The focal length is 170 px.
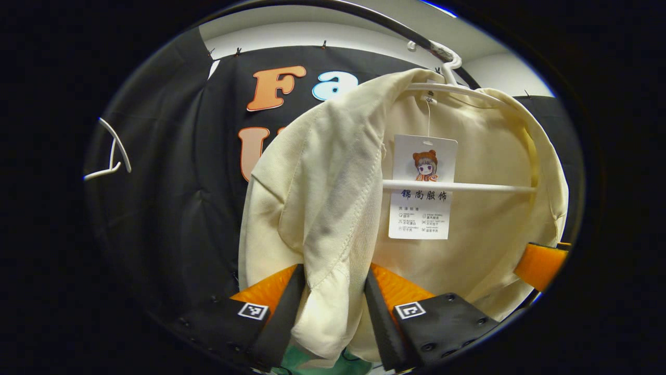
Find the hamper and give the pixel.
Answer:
(291, 359)

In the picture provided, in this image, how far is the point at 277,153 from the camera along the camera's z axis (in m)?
0.14

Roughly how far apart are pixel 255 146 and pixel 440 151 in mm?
780

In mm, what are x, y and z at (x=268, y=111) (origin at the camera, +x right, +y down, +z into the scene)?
(-313, -433, 678)

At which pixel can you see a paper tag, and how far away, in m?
(421, 215), 0.120 m

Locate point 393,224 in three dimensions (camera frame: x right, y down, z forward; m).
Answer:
(0.048, 0.030, 0.124)

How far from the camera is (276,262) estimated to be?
0.12m

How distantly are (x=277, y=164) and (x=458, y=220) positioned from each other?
17.0cm

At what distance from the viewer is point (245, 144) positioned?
70.0cm

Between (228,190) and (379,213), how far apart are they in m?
0.90

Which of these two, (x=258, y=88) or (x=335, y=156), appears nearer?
(x=335, y=156)

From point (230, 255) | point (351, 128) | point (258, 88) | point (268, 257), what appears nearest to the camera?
point (351, 128)

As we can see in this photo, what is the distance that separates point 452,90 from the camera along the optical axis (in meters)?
0.09

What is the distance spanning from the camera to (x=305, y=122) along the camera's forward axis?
5.05 inches

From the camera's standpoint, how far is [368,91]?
9.3cm

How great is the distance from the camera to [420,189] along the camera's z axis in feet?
0.39

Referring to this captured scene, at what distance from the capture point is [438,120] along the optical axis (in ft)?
0.38

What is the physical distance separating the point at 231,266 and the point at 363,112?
1.13m

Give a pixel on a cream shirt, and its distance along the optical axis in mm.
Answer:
[323,171], 110 mm

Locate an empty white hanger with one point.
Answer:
(111, 156)

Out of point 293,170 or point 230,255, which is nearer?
point 293,170
